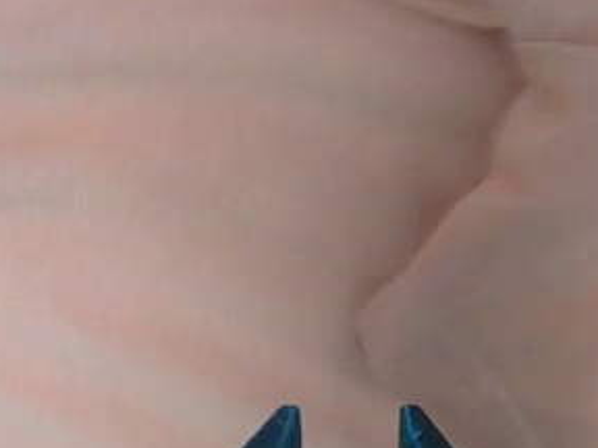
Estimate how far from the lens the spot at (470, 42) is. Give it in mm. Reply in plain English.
152 mm or so.

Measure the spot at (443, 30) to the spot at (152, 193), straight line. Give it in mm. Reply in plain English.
About 70 mm.

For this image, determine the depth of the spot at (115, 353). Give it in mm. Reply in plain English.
195 mm from the camera.

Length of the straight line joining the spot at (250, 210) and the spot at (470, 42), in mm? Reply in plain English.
Roughly 56 mm in a straight line.

